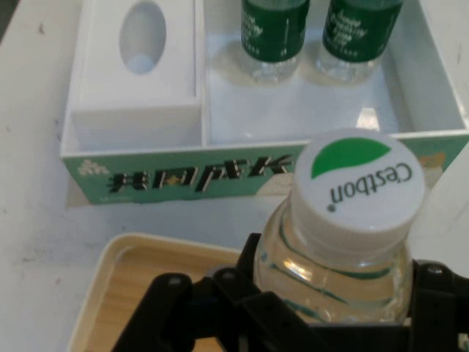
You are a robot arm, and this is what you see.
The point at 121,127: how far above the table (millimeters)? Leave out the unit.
61
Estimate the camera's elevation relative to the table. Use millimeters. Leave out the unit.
346
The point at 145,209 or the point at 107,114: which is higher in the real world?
point at 107,114
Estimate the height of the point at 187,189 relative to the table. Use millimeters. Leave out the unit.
20
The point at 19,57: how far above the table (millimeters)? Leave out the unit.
0
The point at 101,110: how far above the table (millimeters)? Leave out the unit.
77
